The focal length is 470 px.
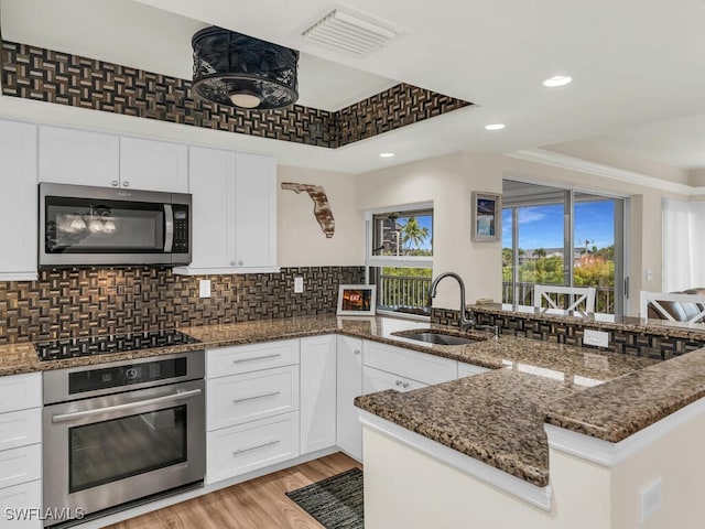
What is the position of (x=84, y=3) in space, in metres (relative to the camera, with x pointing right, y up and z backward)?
(-1.09, 1.06, -1.92)

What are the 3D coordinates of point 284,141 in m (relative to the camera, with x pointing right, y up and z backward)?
(-0.44, 0.80, -3.08)

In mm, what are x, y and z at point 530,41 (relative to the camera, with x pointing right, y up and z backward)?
(635, 797, -1686)

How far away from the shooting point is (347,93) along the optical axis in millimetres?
2984

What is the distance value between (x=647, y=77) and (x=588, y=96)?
264 millimetres

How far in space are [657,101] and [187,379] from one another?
2.81 meters

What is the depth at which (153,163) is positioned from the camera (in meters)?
2.84

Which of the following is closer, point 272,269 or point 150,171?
point 150,171

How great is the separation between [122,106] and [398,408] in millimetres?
2150

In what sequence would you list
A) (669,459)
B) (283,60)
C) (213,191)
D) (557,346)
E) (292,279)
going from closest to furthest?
(669,459) → (283,60) → (557,346) → (213,191) → (292,279)

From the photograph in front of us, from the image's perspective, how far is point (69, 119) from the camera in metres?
2.49

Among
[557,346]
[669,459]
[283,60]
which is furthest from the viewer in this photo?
[557,346]

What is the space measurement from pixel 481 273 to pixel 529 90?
153cm

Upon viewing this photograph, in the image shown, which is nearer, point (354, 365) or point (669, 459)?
point (669, 459)

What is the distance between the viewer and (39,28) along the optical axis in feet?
6.93

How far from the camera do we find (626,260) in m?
5.21

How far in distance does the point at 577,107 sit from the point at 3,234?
9.76 ft

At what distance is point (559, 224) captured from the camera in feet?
15.0

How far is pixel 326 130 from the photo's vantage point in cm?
330

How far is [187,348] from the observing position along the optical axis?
8.58ft

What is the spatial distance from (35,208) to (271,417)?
5.80 feet

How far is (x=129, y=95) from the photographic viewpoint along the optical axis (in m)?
2.51

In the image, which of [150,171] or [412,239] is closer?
[150,171]
